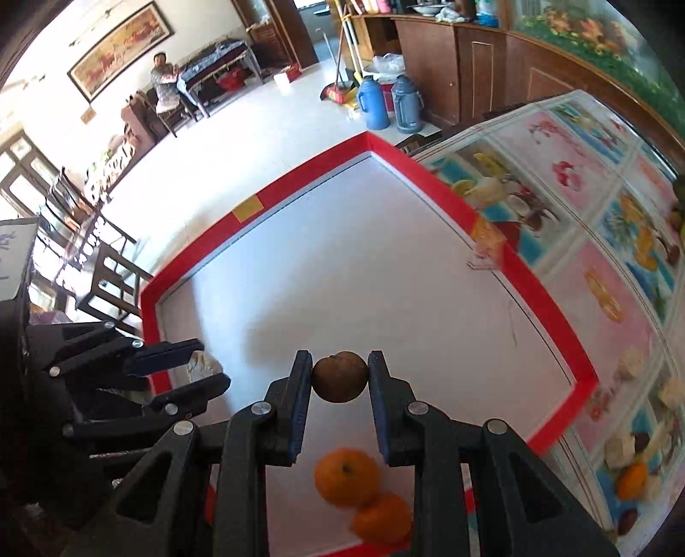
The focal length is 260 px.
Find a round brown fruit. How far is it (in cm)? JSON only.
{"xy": [341, 375], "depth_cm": 11.0}
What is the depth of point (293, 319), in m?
0.18
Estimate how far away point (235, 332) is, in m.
0.19
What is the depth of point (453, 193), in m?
0.16
